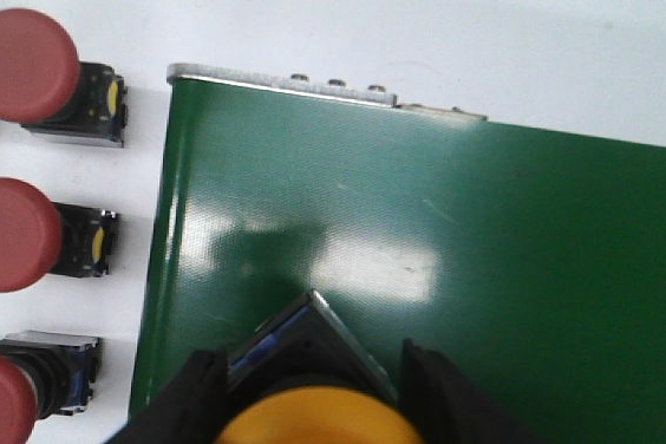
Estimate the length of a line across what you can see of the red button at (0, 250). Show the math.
Actual size ≈ 3.7 cm
Opposite edges: (0, 178), (0, 291)
Size in pixels = 291 - 178 = 113 px
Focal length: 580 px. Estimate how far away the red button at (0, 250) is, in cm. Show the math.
Depth = focal length × actual size / size in pixels = 580 × 3.7 / 113 = 19.0 cm
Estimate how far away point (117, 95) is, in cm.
23.8
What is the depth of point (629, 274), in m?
0.206
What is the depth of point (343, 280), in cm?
20.2
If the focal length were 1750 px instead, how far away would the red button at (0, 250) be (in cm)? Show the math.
Depth = focal length × actual size / size in pixels = 1750 × 3.7 / 113 = 57.3 cm
